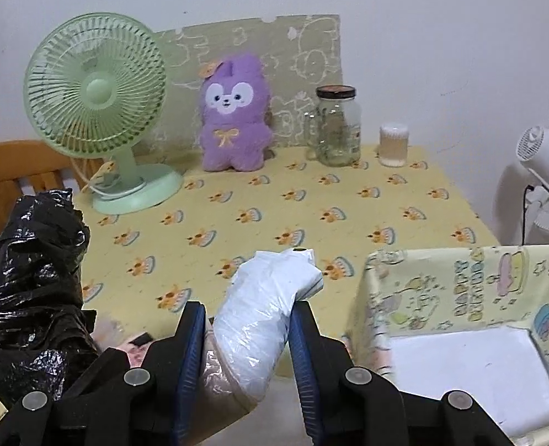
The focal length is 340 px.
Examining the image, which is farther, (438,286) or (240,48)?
(240,48)

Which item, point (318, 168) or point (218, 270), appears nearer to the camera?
point (218, 270)

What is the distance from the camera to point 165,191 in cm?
56.2

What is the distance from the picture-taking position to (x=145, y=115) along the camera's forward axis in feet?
1.513

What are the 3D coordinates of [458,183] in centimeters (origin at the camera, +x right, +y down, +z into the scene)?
(45.9, -9.7, 75.2)

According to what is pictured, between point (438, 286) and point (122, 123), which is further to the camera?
point (122, 123)

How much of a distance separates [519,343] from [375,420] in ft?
0.924

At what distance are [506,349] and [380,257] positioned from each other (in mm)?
164

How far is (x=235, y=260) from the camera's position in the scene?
1.312 ft

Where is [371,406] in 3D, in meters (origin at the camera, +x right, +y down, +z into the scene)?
(0.023, 0.041, 0.067)

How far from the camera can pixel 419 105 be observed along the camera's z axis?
2.164ft

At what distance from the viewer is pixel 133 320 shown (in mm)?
321

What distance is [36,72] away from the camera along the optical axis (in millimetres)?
341

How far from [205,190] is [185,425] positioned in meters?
0.518

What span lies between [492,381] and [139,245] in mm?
441

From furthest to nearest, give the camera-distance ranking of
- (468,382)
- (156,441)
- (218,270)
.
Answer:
(218,270) → (468,382) → (156,441)

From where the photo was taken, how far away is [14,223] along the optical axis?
115mm

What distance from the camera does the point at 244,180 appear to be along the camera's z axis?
1.926 feet

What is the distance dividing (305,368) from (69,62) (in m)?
0.466

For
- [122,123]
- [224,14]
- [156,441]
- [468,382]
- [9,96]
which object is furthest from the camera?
[9,96]

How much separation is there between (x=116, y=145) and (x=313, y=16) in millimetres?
442

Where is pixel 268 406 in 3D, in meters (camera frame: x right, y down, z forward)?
(-0.002, 0.133, 0.222)

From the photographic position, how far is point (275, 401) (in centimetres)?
22.6
